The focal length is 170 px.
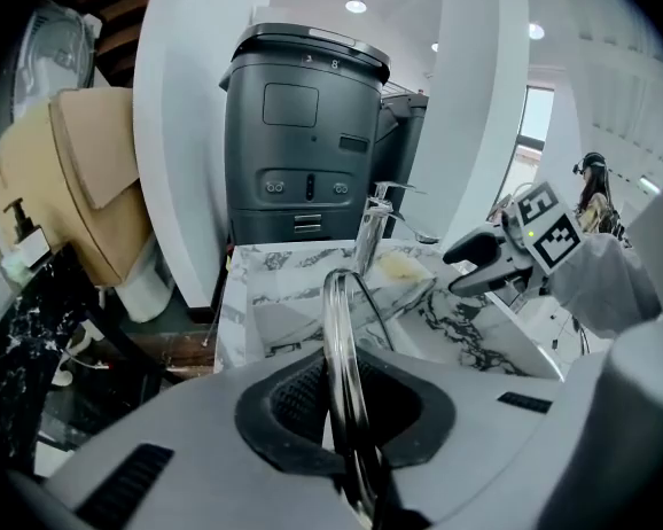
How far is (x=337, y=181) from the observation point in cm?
59.9

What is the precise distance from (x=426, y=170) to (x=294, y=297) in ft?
1.963

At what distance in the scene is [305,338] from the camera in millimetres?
345

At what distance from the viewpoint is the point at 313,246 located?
1.080 ft

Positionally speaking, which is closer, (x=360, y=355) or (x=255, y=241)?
(x=360, y=355)

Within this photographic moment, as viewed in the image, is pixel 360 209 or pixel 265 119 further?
pixel 360 209

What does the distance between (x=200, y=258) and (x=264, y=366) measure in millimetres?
717

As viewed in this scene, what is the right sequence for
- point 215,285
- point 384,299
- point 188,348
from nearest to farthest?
point 384,299 → point 188,348 → point 215,285

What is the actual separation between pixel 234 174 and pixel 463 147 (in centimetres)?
72.2

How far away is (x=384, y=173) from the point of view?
0.912 metres

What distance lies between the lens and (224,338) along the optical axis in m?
0.156

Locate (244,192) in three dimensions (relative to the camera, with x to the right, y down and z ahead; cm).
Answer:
(-29.5, -24.6, 52.7)

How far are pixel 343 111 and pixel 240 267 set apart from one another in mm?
582

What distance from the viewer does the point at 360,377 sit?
0.286 ft

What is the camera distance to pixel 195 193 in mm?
540

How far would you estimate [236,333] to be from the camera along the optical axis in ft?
0.538

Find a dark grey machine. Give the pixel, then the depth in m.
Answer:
[310,132], 0.465 m

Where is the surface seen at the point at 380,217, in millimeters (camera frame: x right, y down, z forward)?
(75, -74, 255)
